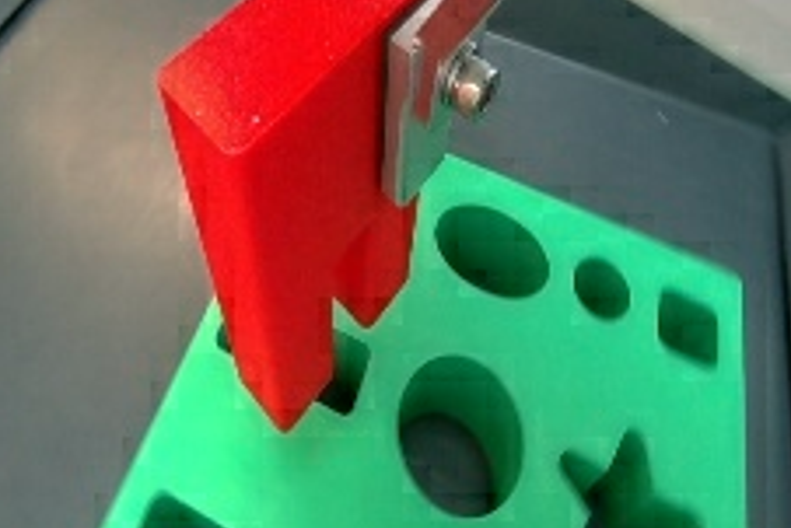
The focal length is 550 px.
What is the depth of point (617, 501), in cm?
24.4
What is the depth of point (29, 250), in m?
0.32
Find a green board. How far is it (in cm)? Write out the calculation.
Location: (593, 368)
Edge pixels: (155, 424), (743, 424)
Size in the image = 743 - 155 = 588 px
Actual size ≈ 25.0 cm
Distance from the camera = focal length * actual size / size in the image = 550 * 25.0 / 588 = 23.4 cm
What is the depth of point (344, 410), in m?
0.28
